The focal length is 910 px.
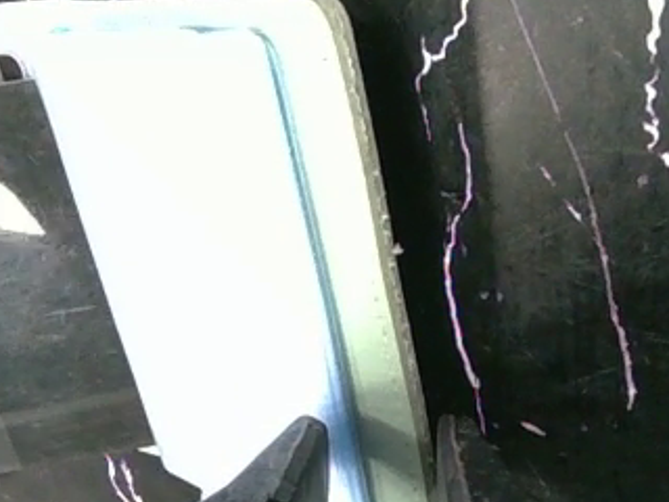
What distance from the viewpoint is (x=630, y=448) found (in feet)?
0.427

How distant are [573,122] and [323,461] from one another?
6.2 centimetres

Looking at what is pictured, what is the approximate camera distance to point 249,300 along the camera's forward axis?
157 mm

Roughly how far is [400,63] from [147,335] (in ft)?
0.265

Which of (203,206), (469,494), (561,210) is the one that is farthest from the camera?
(203,206)

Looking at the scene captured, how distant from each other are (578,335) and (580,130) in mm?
30

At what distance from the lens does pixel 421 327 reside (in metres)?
0.149

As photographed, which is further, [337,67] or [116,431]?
[116,431]

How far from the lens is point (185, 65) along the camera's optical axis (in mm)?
144

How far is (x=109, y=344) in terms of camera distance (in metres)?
0.197

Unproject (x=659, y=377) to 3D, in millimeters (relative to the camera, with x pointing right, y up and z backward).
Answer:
(45, -18, -122)

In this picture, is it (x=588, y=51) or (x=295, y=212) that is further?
(x=295, y=212)

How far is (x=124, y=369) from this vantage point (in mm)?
199

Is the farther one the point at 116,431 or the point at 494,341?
the point at 116,431

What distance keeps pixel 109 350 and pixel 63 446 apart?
0.104 feet

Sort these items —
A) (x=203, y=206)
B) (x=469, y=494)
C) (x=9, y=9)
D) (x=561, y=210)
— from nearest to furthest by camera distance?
1. (x=469, y=494)
2. (x=561, y=210)
3. (x=203, y=206)
4. (x=9, y=9)

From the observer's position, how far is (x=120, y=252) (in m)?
0.176

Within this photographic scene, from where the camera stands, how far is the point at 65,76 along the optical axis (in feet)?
0.537

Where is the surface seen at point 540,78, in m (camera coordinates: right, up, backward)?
(0.027, 0.022, -0.118)

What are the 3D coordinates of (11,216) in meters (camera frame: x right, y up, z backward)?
(-0.064, 0.006, -0.190)

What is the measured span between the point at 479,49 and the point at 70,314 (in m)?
0.113

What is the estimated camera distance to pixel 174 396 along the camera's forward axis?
0.185 metres

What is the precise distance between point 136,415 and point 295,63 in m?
0.102
